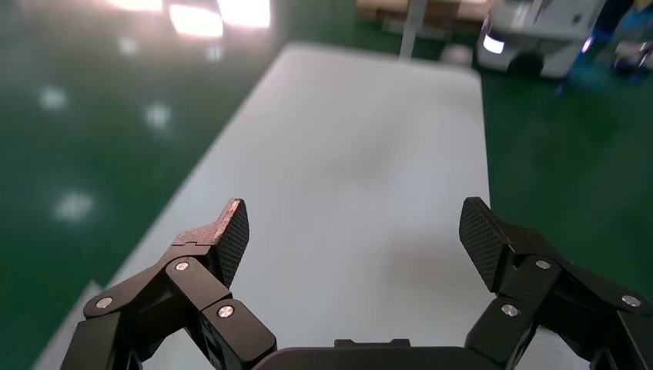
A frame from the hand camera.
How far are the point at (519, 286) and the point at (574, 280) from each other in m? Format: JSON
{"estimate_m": 0.022}

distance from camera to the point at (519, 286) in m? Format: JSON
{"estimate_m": 0.092}

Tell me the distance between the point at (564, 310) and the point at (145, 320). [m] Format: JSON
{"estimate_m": 0.122}

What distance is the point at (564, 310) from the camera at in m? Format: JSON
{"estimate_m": 0.098}

